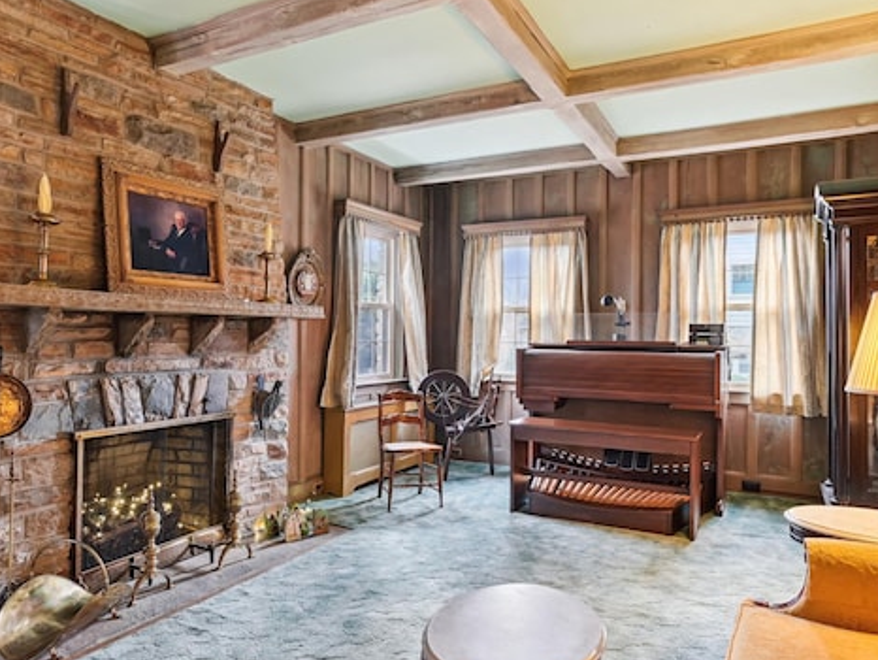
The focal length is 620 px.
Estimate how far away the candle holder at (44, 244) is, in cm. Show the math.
Endpoints: (45, 213), (46, 283)
Physical size ≈ 32.0 cm
Size in the image = √((46 − 45)² + (283 − 213)²) = 70 px
Depth = focal length × physical size / size in the image = 620 × 32.0 / 70 = 283.4 cm
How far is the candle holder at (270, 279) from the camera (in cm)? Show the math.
Endpoints: (271, 252), (273, 301)
Physical size ≈ 33.1 cm
Size in the image = √((273 − 271)² + (301 − 252)²) = 49 px
Depth = focal length × physical size / size in the image = 620 × 33.1 / 49 = 418.8 cm
